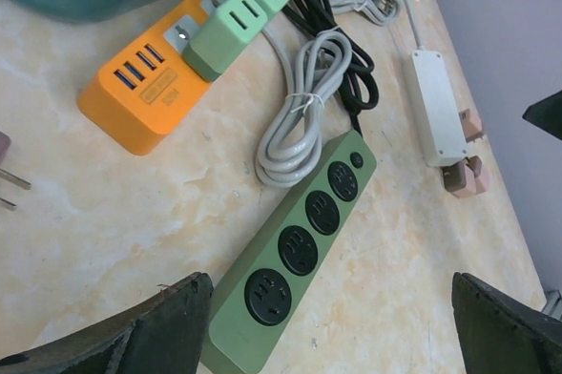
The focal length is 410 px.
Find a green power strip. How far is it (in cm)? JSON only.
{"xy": [260, 290], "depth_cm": 25.7}
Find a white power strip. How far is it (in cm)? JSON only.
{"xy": [443, 140], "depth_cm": 53.0}
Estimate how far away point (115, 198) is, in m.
0.239
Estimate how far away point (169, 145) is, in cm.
27.5
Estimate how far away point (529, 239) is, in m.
0.838
